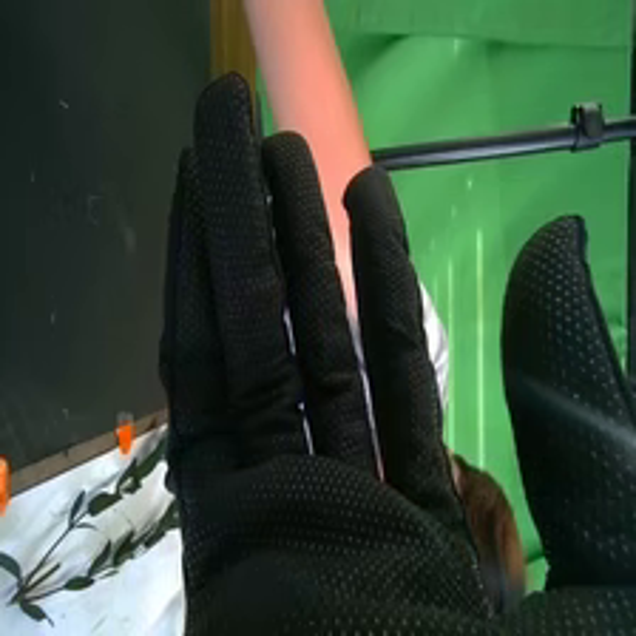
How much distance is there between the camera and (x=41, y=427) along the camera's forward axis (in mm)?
178

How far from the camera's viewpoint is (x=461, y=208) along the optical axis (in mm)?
1230

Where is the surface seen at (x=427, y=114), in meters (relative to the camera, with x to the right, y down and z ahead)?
(0.373, -0.397, 1.124)

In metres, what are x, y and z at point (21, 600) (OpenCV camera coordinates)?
(-0.157, 0.084, 0.167)

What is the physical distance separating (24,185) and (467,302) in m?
1.28

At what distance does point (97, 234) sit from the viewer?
0.22 m

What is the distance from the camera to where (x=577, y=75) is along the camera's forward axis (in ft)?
3.61

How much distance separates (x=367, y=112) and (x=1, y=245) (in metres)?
1.07

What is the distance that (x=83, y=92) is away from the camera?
0.21m

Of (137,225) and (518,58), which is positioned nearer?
(137,225)

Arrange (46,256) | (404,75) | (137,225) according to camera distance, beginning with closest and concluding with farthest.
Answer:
(46,256)
(137,225)
(404,75)

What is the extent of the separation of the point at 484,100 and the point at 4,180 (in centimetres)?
128.5

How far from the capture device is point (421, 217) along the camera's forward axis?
1.24m

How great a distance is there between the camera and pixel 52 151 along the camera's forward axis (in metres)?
0.19

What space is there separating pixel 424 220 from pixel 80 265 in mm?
1187

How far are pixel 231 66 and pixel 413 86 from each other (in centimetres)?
86.5

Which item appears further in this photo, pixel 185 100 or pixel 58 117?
pixel 185 100

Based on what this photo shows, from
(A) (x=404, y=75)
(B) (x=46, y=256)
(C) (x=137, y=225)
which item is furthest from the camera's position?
(A) (x=404, y=75)

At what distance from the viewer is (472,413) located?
4.005 ft

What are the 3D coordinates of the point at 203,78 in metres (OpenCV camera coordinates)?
(-0.125, -0.142, 0.339)

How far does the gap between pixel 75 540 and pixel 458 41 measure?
4.134 ft

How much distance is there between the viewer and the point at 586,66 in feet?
3.59

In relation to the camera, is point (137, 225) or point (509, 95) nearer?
point (137, 225)
